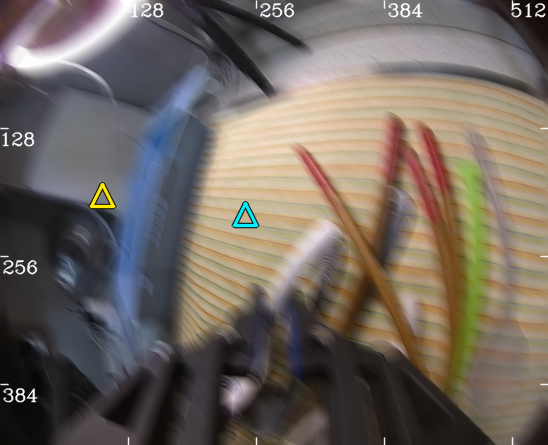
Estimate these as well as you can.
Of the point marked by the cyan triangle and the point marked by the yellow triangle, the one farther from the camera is the point marked by the yellow triangle.
